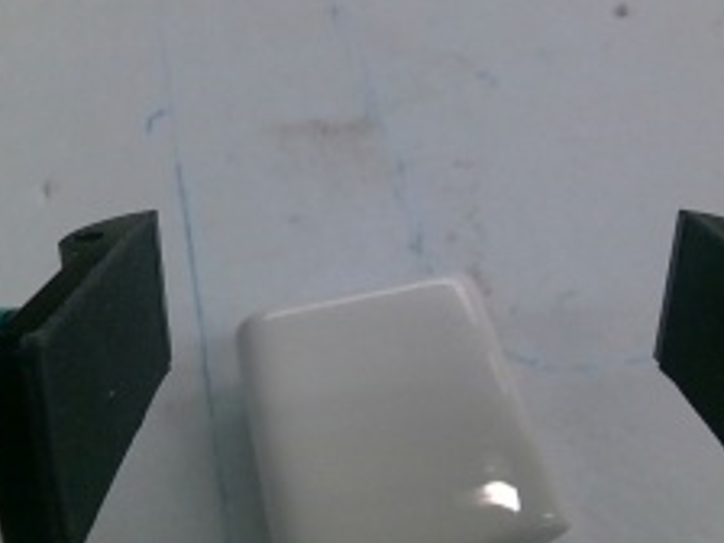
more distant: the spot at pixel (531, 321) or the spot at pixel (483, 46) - The spot at pixel (483, 46)
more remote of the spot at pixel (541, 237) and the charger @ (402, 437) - The spot at pixel (541, 237)
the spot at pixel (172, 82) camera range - 19.5 centimeters
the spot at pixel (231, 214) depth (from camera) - 17.2 centimeters
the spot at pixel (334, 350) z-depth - 12.5 centimeters
